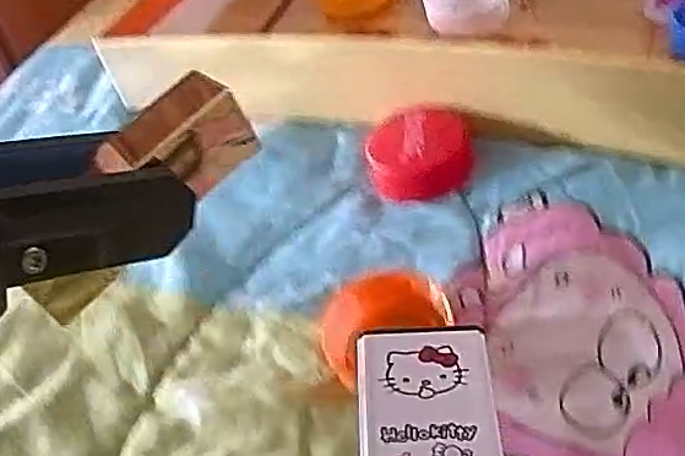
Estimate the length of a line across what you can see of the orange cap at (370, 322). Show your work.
True span ≈ 3.1 cm
Edge pixels: (323, 355), (431, 281)
Apparent span = √((431 − 323)² + (355 − 281)²) = 131 px
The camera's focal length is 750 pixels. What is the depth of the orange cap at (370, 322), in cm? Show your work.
Distance from the camera = focal length × true span ÷ apparent span = 750 × 3.1 ÷ 131 = 17.7 cm
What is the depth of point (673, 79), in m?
0.181
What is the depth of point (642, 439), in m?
0.155
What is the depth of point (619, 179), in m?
0.201
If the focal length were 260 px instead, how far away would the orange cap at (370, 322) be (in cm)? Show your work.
Distance from the camera = focal length × true span ÷ apparent span = 260 × 3.1 ÷ 131 = 6.2 cm
